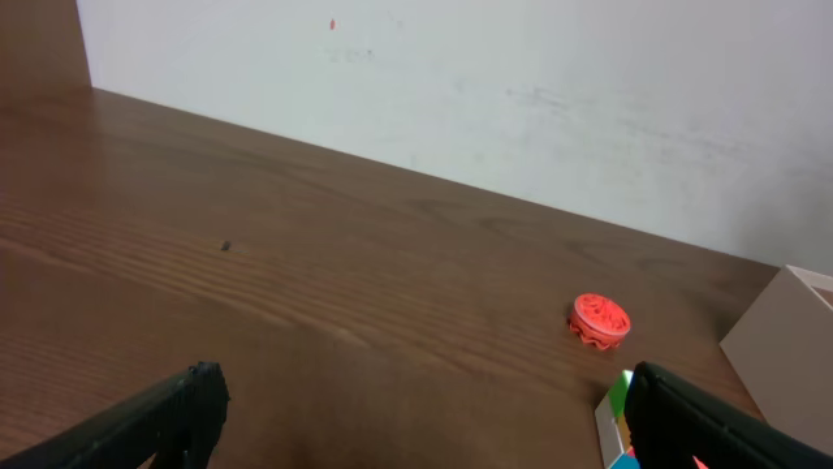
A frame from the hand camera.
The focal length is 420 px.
claw tip to the orange round toy distance: 12.8 in
